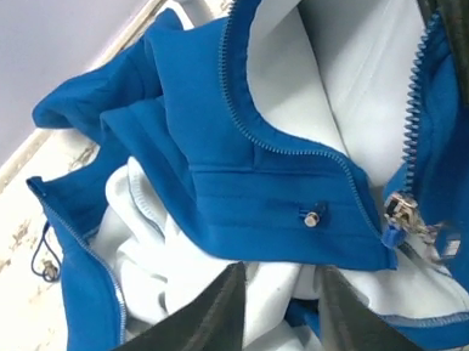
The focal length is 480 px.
In this image, the zipper teeth near (47, 209) sits on the gripper's left.
Moving straight along its axis, the tool tip reaches the level of the zipper teeth near (47, 209) after 18.3 cm.
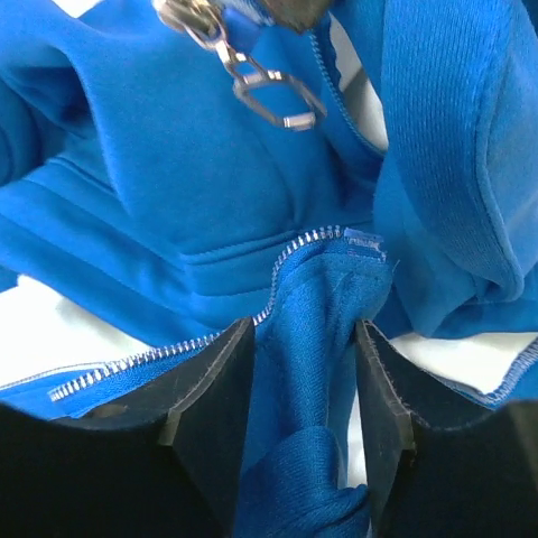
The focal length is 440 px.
In this image, the metal zipper slider near (197, 17) sits on the gripper's left.
Moving straight along its axis, the tool tip reaches the level of the metal zipper slider near (197, 17) after 1.4 cm.
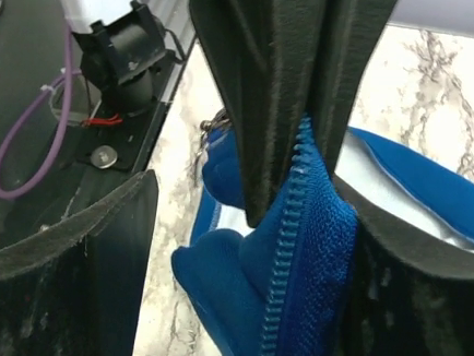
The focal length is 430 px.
In this image, the zipper teeth near (295, 199) sits on the gripper's right.
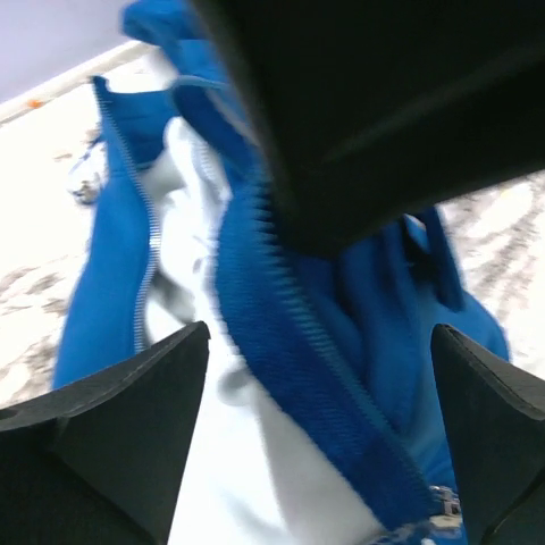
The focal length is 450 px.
In this image, the zipper teeth near (156, 235) sits on the gripper's left.
